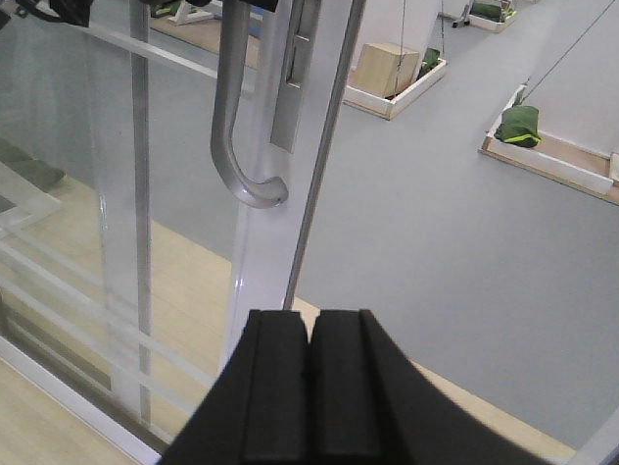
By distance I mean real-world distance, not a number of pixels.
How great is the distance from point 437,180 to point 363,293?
34.53 inches

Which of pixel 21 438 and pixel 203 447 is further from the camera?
pixel 21 438

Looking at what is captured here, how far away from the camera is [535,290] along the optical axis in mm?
1685

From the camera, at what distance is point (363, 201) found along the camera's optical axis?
1.945 m

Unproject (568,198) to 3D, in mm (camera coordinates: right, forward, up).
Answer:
(1183, 2228, 155)

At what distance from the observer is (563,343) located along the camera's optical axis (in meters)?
1.511

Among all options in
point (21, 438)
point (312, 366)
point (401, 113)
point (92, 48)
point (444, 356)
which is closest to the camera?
point (312, 366)

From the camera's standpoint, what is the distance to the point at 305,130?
47.1cm

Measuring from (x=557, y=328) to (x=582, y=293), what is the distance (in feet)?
0.794

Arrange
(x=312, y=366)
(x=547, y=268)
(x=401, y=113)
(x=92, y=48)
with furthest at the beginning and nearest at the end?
(x=401, y=113) > (x=547, y=268) > (x=92, y=48) > (x=312, y=366)

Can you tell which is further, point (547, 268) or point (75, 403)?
point (547, 268)

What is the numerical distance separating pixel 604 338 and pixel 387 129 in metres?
1.407

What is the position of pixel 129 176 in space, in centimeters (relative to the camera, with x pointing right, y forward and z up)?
(-23.7, 64.1, 7.5)

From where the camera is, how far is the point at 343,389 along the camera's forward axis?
0.090 meters

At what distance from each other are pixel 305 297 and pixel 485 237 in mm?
824

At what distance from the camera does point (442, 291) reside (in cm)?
160.1

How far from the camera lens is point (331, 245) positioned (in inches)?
66.47

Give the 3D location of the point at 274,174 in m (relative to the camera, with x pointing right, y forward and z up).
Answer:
(-0.037, 0.514, 0.062)

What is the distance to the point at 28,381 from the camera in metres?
1.071

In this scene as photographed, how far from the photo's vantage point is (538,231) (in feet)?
6.514

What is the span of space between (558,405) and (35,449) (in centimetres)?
125.4

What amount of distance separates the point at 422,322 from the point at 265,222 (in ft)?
3.411
